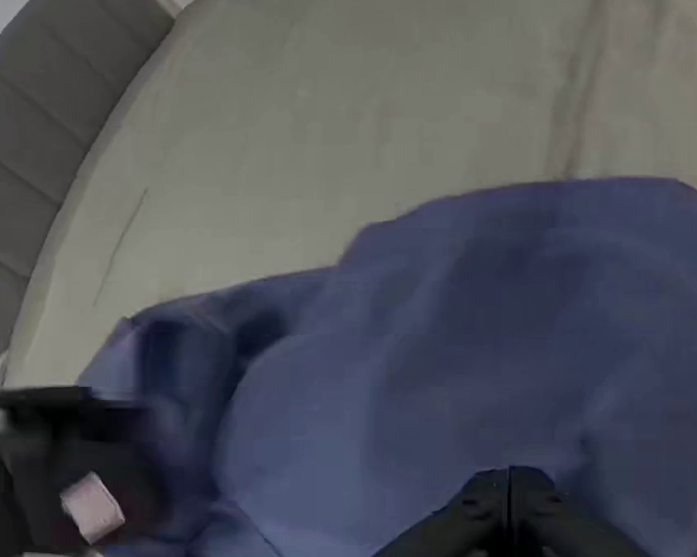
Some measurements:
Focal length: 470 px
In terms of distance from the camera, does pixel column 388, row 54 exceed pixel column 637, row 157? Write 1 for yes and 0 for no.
1
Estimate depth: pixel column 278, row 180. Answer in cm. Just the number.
33.5
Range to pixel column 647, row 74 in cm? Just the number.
18.4
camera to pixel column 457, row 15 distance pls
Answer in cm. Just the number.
30.3
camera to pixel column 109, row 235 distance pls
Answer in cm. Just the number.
54.6
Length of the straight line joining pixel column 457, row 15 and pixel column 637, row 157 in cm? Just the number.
19.9
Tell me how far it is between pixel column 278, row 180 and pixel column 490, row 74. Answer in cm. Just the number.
16.3
